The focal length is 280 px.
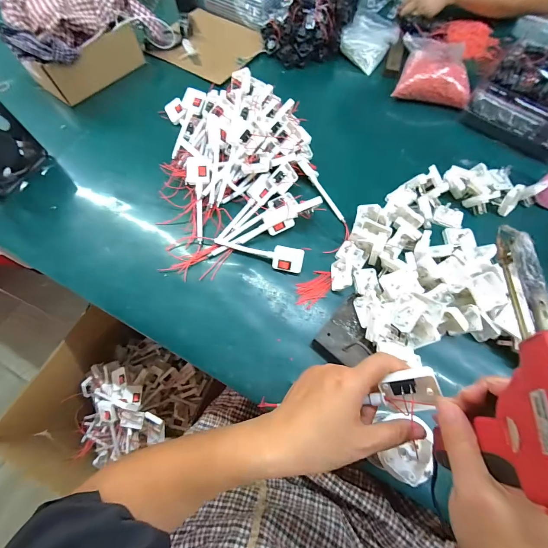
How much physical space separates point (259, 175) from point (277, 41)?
420 millimetres

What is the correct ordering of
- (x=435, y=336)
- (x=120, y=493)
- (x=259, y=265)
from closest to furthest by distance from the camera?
(x=120, y=493), (x=435, y=336), (x=259, y=265)

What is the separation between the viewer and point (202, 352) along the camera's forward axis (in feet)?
1.298

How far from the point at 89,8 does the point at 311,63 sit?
0.497m

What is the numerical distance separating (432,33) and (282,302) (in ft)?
2.466

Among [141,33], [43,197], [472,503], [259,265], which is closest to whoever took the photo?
[472,503]

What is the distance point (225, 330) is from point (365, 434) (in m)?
0.244

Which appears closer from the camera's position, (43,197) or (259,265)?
(259,265)

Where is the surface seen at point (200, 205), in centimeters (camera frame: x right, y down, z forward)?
(-13.0, -12.1, 49.1)

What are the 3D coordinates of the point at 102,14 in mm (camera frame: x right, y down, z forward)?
(-353, -535, 573)

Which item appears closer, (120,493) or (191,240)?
(120,493)

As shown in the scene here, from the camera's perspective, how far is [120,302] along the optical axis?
42.9 centimetres

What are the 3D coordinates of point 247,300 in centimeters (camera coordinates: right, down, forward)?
(-4.1, 4.1, 43.6)

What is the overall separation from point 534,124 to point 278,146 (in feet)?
1.581

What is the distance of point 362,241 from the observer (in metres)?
0.455

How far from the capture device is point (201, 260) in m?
0.463

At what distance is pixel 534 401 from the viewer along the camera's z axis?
16.0 centimetres

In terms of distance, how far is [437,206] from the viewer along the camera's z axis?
0.506 meters

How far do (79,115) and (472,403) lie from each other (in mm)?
850

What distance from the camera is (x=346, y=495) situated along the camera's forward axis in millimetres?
376

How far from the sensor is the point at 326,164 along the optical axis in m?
0.879

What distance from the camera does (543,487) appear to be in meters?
0.144

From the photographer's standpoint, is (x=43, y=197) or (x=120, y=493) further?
(x=43, y=197)
